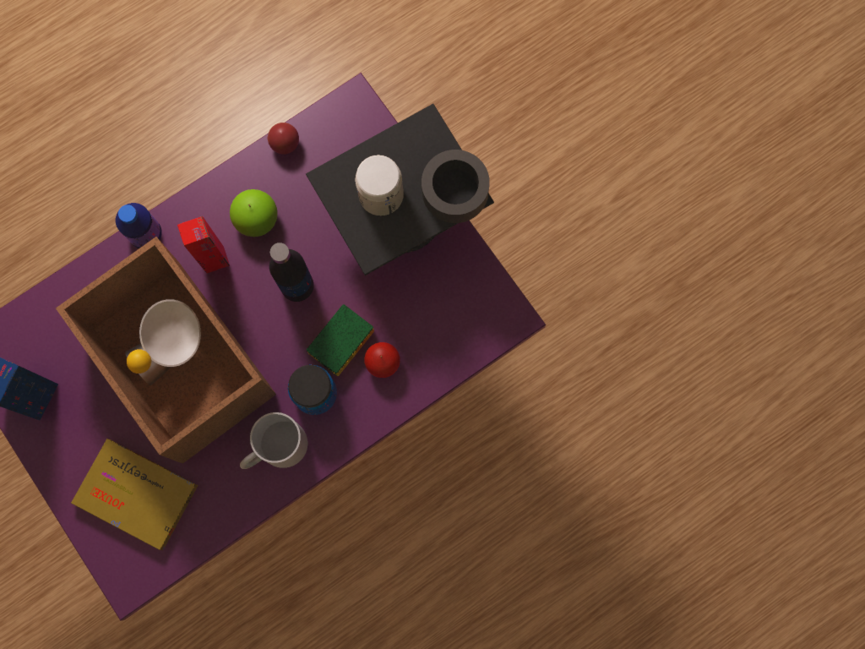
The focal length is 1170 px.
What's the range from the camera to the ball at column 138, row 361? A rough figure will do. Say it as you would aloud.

one hundred ninety-one centimetres

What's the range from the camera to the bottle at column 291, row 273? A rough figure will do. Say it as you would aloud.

one hundred ninety-three centimetres

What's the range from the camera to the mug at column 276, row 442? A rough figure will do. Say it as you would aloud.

two hundred three centimetres

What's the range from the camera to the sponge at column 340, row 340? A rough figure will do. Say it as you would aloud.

two hundred four centimetres

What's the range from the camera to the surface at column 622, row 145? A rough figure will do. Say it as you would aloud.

two hundred eighty-nine centimetres

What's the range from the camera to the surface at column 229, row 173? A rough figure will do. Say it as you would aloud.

two hundred thirteen centimetres

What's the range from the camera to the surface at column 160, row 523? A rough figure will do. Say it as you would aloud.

one hundred ninety-nine centimetres

